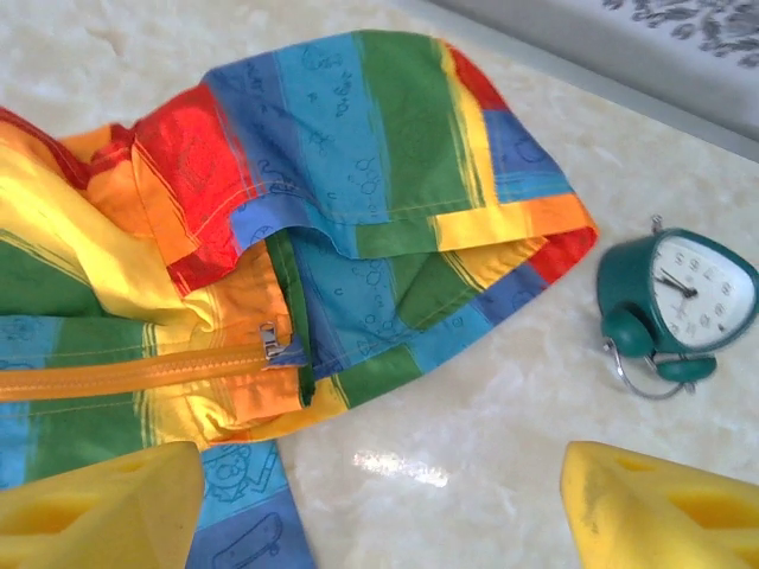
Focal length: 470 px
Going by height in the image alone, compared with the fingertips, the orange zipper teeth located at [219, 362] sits higher.
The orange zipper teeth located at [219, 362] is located 18.2cm from the end effector's fingertips.
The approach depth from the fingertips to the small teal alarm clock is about 20.0cm.
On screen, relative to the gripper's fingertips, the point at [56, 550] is lower.
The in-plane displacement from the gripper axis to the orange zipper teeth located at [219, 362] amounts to 8.7cm to the left and 7.3cm down.
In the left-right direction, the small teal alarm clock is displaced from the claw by 19.5cm to the right.
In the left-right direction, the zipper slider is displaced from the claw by 5.9cm to the left.
